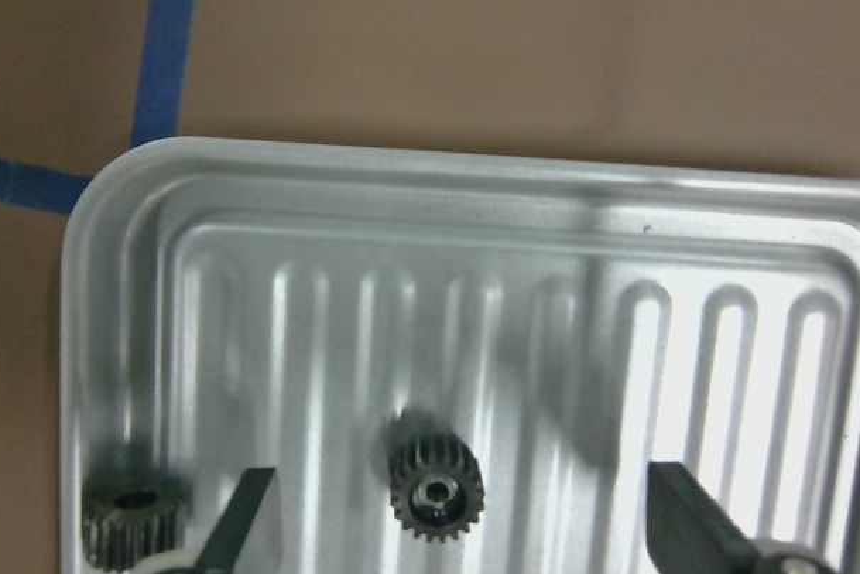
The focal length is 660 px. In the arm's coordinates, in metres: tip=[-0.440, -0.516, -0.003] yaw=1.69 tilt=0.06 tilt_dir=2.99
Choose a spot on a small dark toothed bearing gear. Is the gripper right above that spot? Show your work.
Small dark toothed bearing gear: pixel (434, 472)
Spot straight below the gripper: (459, 484)
Offset right in the picture ≈ -0.006 m
Offset up in the picture ≈ 0.008 m
Picture right, in the arm's axes = (cos(yaw), sin(yaw)) = (cos(1.69), sin(1.69)) = (-0.119, 0.993)
Picture up, in the arm's axes = (-sin(yaw), cos(yaw)) = (-0.993, -0.119)
Move = offset right × picture right + offset up × picture up = -0.006 × (-0.119, 0.993) + 0.008 × (-0.993, -0.119) = (-0.007, -0.007) m
New position = tip + move = (-0.440, -0.516) + (-0.007, -0.007) = (-0.447, -0.523) m
Length of the move = √((-0.007)² + (-0.007)²) = 0.010 m
Lined up (within 0.02 m)? 0.010 < 0.02, so yes
